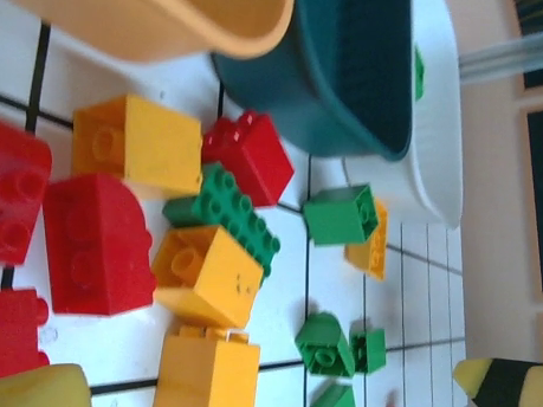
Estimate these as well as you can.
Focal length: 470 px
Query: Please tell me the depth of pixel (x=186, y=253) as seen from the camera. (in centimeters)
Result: about 20.9 cm
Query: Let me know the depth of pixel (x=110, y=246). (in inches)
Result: about 6.2 in
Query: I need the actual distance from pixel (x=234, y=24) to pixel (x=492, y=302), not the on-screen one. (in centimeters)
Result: about 68.9 cm
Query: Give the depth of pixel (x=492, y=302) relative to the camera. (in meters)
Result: about 0.734 m
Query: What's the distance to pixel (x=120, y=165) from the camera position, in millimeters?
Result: about 170 mm
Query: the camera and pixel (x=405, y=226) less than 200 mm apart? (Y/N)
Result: N
